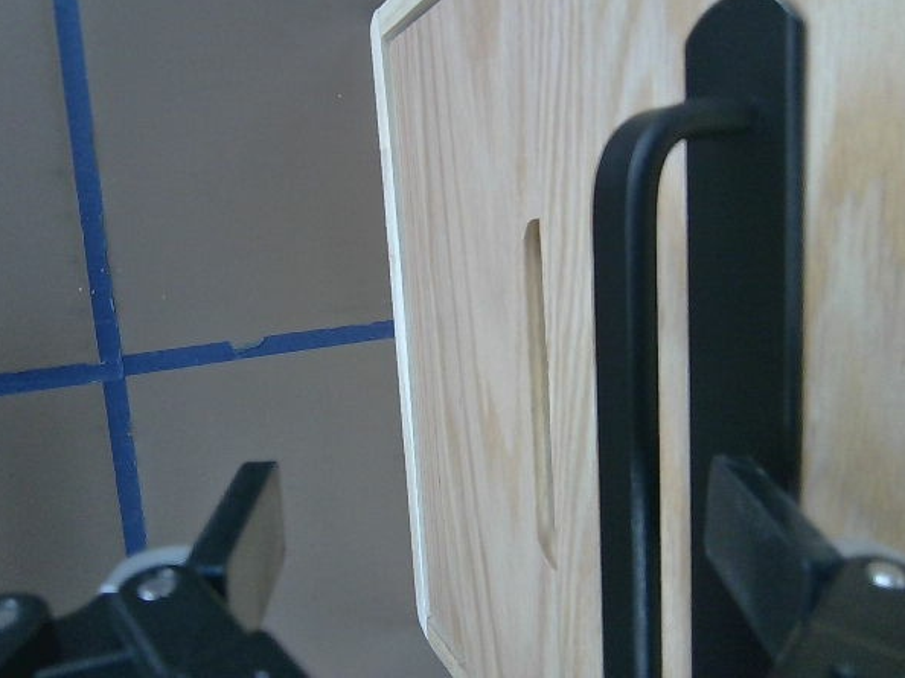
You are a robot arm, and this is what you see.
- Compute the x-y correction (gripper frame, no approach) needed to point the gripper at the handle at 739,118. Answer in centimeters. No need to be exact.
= right by 5, up by 8
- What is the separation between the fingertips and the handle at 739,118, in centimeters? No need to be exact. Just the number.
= 9
